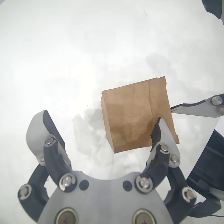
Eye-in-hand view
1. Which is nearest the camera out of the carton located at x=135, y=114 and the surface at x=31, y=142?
The surface at x=31, y=142 is closer.
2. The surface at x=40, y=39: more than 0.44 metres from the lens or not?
No
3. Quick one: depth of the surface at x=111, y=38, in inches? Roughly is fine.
Maybe 9 inches.
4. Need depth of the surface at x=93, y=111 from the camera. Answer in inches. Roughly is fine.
Somewhere near 8 inches.
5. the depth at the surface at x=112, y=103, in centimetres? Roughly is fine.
That's 13 centimetres.
